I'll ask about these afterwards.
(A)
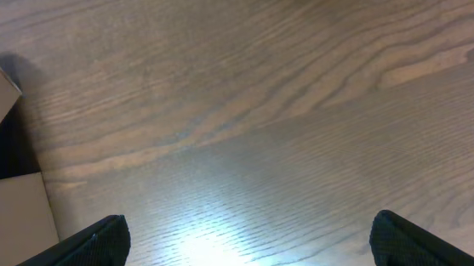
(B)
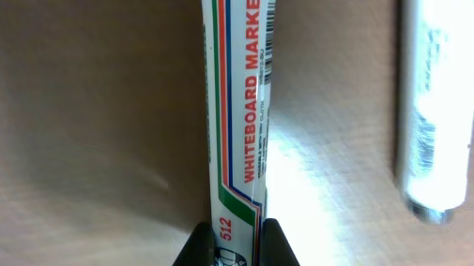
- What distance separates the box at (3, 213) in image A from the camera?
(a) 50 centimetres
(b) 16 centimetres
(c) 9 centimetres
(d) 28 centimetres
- (d)
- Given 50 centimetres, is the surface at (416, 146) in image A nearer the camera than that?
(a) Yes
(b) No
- (a)
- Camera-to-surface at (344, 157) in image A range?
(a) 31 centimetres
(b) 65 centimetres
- (a)
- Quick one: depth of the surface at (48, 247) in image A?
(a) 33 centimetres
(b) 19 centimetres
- (a)
